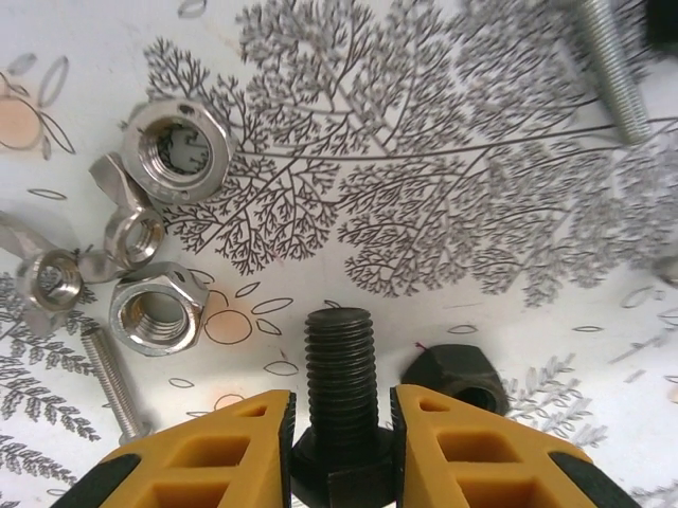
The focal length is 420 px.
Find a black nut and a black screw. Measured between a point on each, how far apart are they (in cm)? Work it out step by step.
Black nut: pixel (458, 377), depth ≈ 9.8 cm
Black screw: pixel (341, 355), depth ≈ 8.8 cm
Difference across the image ≈ 2.9 cm
Depth difference = 9.8 - 8.8 = 1.0 cm
Distance = √(difference across the image² + depth difference²) = √(2.9² + 1.0²) = 3.1 cm
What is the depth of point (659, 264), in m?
0.107
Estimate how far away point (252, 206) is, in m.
0.091
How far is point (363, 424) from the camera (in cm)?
8.5
